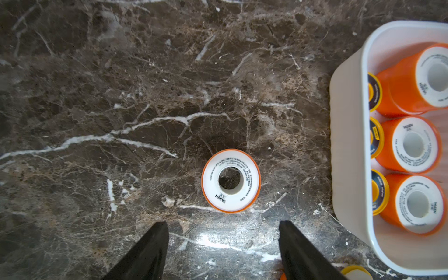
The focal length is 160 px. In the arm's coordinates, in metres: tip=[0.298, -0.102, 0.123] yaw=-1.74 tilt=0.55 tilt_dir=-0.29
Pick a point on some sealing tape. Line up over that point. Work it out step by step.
Sealing tape: pixel (234, 200)
Where the gripper would land: (216, 191)
Gap right in the image ~ 0.021 m
Gap up in the image ~ -0.011 m
Image right, in the arm's axes = (cos(yaw), sin(yaw)) = (cos(-1.74), sin(-1.74)) = (-0.168, -0.986)
Image up, in the arm's axes = (-sin(yaw), cos(yaw)) = (0.986, -0.168)
Move = gap right * image right + gap up * image up = 0.021 * (-0.168, -0.986) + (-0.011) * (0.986, -0.168) = (-0.014, -0.019) m
Target = tip + move = (0.298, -0.102) + (-0.014, -0.019) = (0.284, -0.121) m
Length of the move = sqrt((-0.014)**2 + (-0.019)**2) = 0.024 m
Lined up to begin with (within 0.02 m)? 0.024 >= 0.02, so no
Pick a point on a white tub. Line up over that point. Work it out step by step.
White tub: pixel (400, 251)
Where the gripper would land: (216, 191)
Gap right in the image ~ 0.208 m
Gap up in the image ~ -0.062 m
Image right, in the arm's axes = (cos(yaw), sin(yaw)) = (cos(-1.74), sin(-1.74)) = (-0.168, -0.986)
Image up, in the arm's axes = (-sin(yaw), cos(yaw)) = (0.986, -0.168)
Move = gap right * image right + gap up * image up = 0.208 * (-0.168, -0.986) + (-0.062) * (0.986, -0.168) = (-0.096, -0.195) m
Target = tip + move = (0.298, -0.102) + (-0.096, -0.195) = (0.202, -0.297) m
Length of the move = sqrt((-0.096)**2 + (-0.195)**2) = 0.217 m
Lined up to begin with (within 0.02 m)? 0.217 >= 0.02, so no
